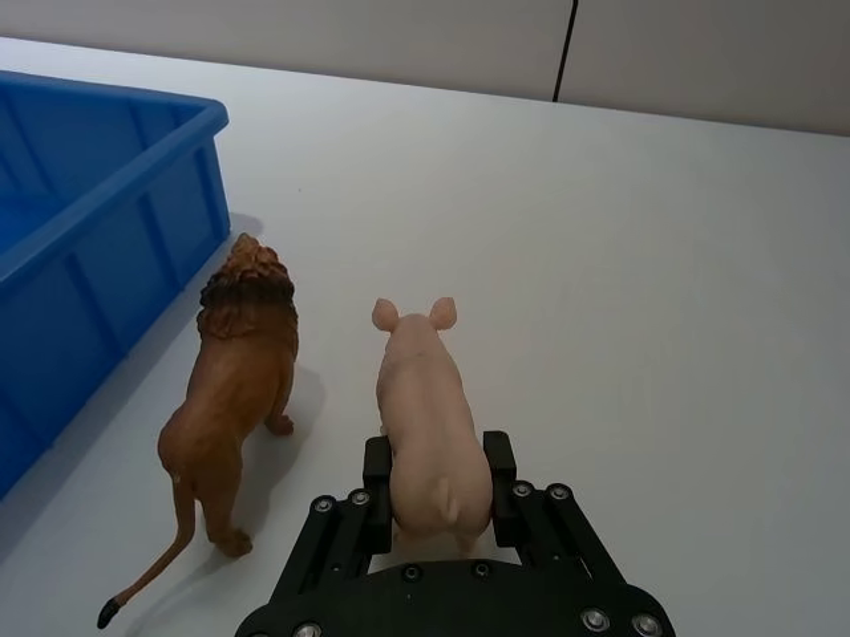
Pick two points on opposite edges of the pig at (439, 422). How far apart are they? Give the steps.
Actual size ≈ 2.8 cm
Edges: (382, 431), (472, 418)
Size in pixels = √((472 − 382)² + (431 − 418)²) = 91 px
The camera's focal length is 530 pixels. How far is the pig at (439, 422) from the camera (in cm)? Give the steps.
Depth = focal length × actual size ÷ size in pixels = 530 × 2.8 ÷ 91 = 16.3 cm
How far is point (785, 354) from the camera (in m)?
0.253
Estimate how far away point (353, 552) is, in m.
0.127
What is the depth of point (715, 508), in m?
0.191
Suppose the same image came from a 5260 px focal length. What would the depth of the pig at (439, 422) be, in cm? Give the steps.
Depth = focal length × actual size ÷ size in pixels = 5260 × 2.8 ÷ 91 = 161.8 cm
